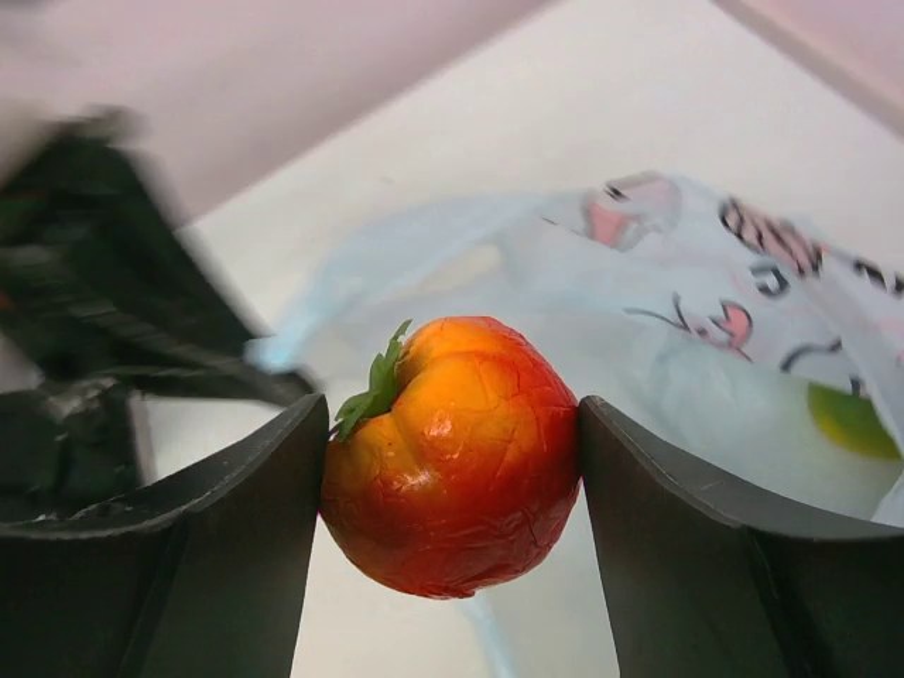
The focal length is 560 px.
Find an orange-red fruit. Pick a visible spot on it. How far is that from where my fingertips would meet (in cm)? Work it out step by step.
Where the fingertips would meet: at (449, 402), depth: about 14.9 cm
Orange-red fruit: at (449, 490), depth: about 12.2 cm
Ahead = object depth - fingertip depth = 12.2 - 14.9 = -2.7 cm
Right of the fingertips: about 0.0 cm
Down from the fingertips: about 1.6 cm
Straight-line distance = sqrt(ahead^2 + right^2 + down^2) = sqrt((-2.7)^2 + 0.0^2 + 1.6^2) = 3.1 cm
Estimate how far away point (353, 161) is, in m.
0.643
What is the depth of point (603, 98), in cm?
57.9
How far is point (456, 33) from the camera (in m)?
0.654
